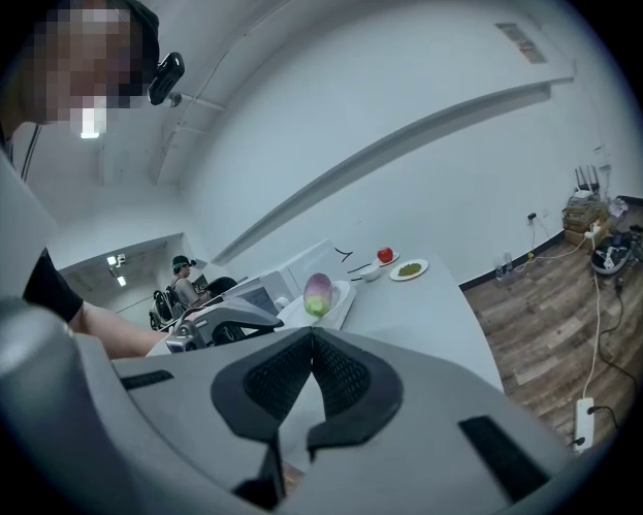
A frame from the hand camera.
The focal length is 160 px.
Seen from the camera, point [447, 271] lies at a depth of 0.428 m.
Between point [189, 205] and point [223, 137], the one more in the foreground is point [223, 137].
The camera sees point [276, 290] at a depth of 0.355 m.
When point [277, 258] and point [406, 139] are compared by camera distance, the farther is point [277, 258].
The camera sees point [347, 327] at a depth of 0.449 m.
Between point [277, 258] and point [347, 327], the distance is 1.520 m.
